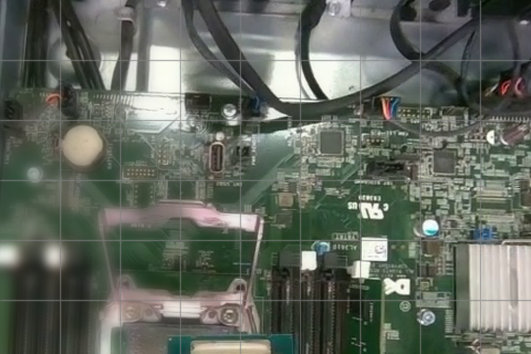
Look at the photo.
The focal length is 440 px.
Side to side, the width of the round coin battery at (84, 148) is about 2.3 cm.
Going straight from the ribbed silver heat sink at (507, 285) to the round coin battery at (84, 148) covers 21.2 cm.
